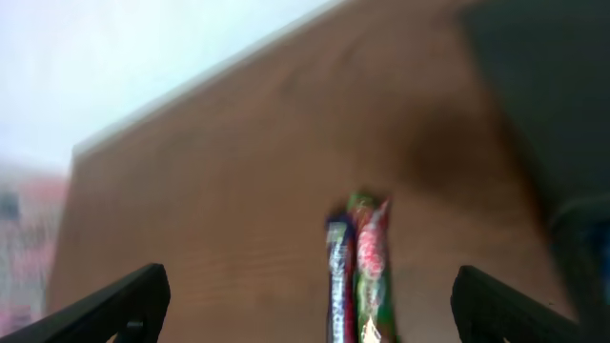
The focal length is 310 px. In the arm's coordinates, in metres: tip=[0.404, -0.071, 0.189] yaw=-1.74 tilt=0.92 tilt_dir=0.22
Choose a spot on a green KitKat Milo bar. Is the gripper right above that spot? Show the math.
Green KitKat Milo bar: at (367, 210)
Where the gripper would land: (409, 288)
Error right in the image ≈ -0.029 m
Error up in the image ≈ 0.067 m
Image right, in the arm's axes = (cos(yaw), sin(yaw)) = (cos(-1.74), sin(-1.74)) = (-0.168, -0.986)
Image up, in the arm's axes = (-sin(yaw), cos(yaw)) = (0.986, -0.168)
Move = error right × image right + error up × image up = -0.029 × (-0.168, -0.986) + 0.067 × (0.986, -0.168) = (0.071, 0.017) m
New position = tip + move = (0.404, -0.071) + (0.071, 0.017) = (0.475, -0.054) m
Length of the move = √(0.071² + 0.017²) = 0.073 m
Lined up (within 0.02 m)? 0.073 ≥ 0.02, so no
